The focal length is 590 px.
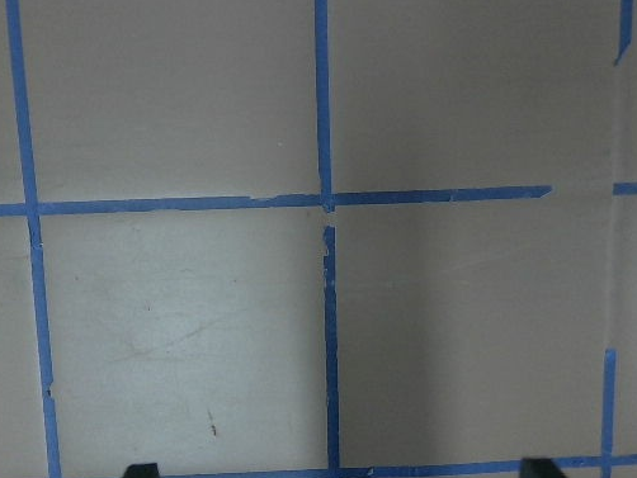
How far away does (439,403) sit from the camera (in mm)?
508

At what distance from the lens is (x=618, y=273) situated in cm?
50.8

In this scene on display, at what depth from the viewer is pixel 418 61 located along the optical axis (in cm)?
47.9

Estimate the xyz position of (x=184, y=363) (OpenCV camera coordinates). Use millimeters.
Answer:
(-113, 105, 488)

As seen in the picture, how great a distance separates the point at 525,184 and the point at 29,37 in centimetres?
41.3

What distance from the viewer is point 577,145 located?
0.495 meters

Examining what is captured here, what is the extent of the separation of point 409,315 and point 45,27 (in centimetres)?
37.2

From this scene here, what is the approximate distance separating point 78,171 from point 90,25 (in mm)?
114

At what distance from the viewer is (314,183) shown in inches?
18.97

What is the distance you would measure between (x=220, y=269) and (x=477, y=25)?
284 millimetres

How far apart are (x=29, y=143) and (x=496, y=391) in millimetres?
439

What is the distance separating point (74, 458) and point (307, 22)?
41.2 centimetres

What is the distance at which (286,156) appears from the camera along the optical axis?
18.83 inches

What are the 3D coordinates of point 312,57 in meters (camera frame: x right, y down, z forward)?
(-0.005, -0.144, 0.473)

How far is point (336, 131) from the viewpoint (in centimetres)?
47.9

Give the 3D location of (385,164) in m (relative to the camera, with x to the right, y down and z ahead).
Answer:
(0.054, -0.061, 0.485)

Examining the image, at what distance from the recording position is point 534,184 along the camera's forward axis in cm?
49.5

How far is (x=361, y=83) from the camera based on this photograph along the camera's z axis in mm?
477

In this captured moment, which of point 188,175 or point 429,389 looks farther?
point 429,389
